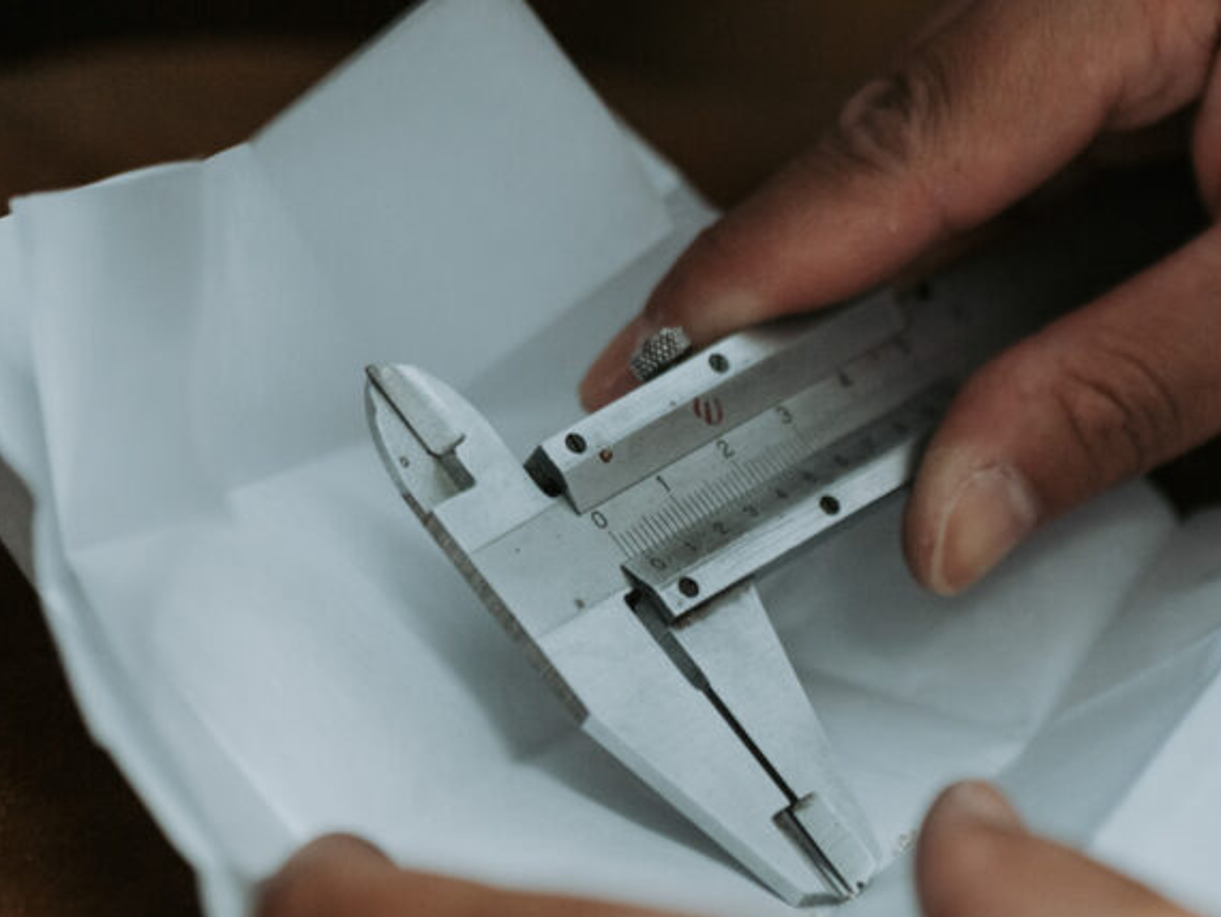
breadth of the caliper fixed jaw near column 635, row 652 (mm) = 24
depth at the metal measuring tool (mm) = 271
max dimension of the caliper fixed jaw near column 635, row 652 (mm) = 76
